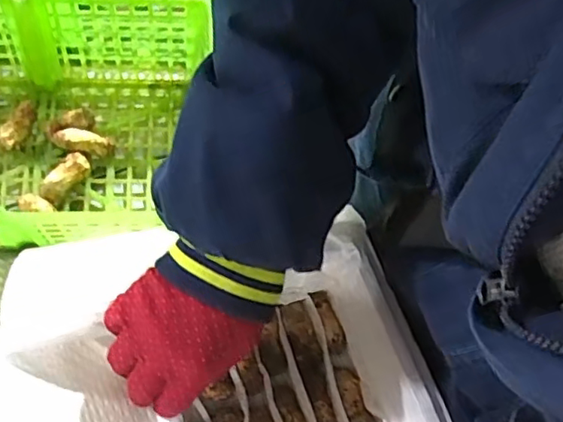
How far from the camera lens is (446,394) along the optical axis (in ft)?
1.300

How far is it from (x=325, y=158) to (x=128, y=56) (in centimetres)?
33.9

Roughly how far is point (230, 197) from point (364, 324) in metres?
0.165

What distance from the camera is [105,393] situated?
0.397 m

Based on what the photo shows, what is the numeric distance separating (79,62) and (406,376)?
42.7 centimetres

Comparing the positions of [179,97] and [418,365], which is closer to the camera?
[418,365]

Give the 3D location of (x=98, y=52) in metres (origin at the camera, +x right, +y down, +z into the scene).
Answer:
(-0.181, -0.150, 0.585)

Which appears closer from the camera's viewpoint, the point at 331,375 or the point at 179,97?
the point at 331,375

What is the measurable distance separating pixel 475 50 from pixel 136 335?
9.50 inches

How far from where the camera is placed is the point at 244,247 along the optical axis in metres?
0.323

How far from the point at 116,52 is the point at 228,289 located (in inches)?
13.53

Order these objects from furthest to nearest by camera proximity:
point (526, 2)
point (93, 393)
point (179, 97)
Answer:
point (179, 97), point (93, 393), point (526, 2)

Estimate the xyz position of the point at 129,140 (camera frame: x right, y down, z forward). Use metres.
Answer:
(-0.154, -0.068, 0.589)

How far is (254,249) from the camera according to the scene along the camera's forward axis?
0.322 meters

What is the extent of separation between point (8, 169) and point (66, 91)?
10.5 cm

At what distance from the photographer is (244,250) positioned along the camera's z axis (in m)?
0.323

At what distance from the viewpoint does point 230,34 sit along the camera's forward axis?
1.106ft

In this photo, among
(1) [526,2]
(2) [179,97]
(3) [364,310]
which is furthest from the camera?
(2) [179,97]

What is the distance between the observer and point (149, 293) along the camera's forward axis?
35.4cm

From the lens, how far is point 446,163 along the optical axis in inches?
9.91

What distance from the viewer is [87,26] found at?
21.94 inches

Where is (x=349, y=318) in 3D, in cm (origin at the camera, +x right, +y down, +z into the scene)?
(4.9, 8.2, 44.1)

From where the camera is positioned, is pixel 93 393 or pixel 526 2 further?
pixel 93 393
